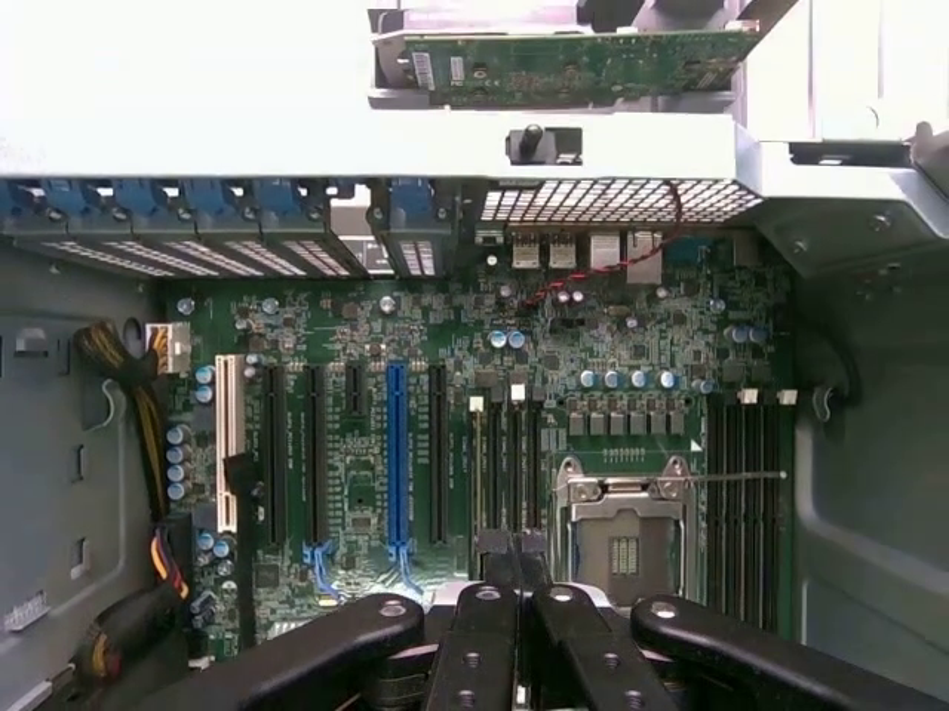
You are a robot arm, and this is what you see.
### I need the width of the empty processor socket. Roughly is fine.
roughly 52 mm

